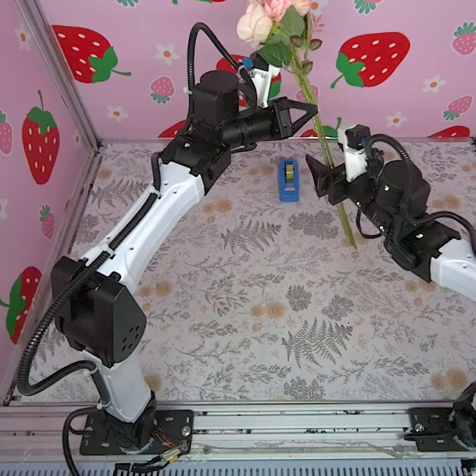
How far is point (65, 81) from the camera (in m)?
1.064
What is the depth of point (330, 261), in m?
0.981
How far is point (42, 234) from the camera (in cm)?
100.1
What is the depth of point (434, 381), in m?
0.812
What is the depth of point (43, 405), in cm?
79.3
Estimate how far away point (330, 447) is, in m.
0.743
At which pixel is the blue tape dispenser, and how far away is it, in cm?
(289, 169), 108.5 cm
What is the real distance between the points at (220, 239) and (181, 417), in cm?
39.4
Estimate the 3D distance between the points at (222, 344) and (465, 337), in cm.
51.4
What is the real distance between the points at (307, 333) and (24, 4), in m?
0.949
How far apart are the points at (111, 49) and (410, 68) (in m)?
0.780
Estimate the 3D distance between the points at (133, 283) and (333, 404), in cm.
51.6
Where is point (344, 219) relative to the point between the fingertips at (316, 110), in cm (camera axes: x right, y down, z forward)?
6.4, 20.0, 8.0
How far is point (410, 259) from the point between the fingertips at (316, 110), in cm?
29.4
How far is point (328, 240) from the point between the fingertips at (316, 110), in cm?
41.4
